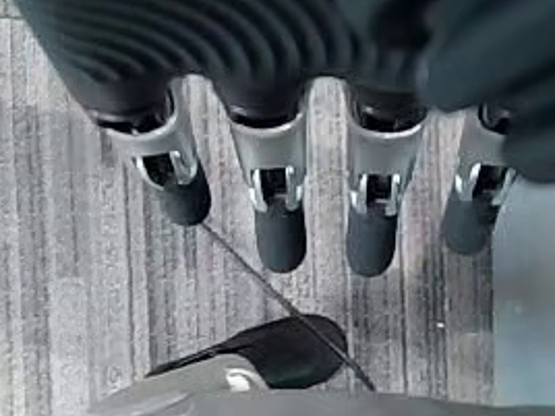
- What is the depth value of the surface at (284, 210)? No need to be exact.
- around 19cm
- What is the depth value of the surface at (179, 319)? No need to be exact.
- around 63cm
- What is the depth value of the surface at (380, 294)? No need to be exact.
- around 63cm
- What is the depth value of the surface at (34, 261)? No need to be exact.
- around 64cm
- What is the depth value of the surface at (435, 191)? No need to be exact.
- around 64cm
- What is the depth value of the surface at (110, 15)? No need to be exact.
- around 10cm
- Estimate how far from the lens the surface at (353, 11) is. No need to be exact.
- around 8cm
